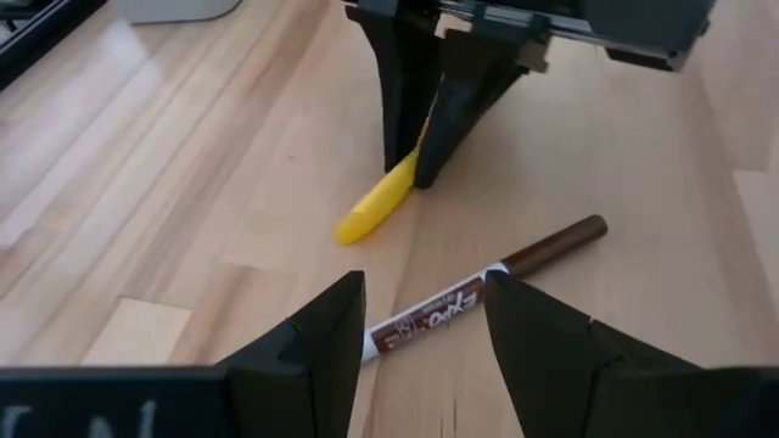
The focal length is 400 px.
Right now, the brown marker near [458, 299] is 5.1 cm from the gripper tips.
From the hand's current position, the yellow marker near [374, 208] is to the left.
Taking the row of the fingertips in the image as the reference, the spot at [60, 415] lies below it.
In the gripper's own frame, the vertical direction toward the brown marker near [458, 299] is down.
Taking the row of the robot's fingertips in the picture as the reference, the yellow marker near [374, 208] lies above it.
